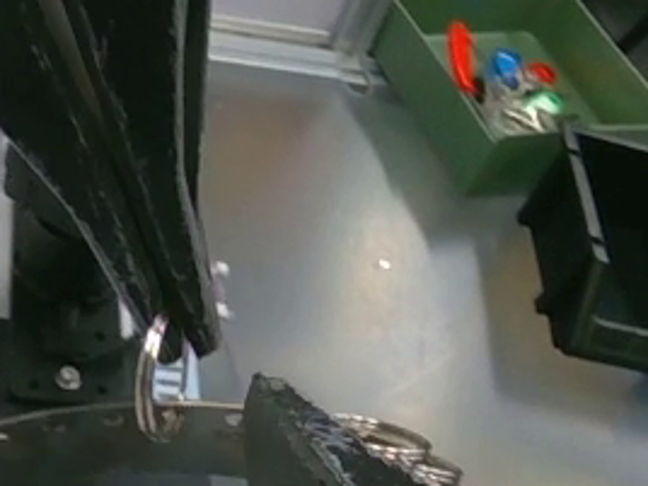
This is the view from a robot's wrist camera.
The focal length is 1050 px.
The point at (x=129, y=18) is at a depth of 15.1cm.
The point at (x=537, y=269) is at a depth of 83.5cm.
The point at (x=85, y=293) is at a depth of 64.0cm.
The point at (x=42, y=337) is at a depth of 61.8cm.
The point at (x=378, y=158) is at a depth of 85.7cm.
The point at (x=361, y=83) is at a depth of 91.7cm.
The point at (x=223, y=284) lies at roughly 71.2cm from the camera.
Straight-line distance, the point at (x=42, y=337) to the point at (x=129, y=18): 49.6cm.
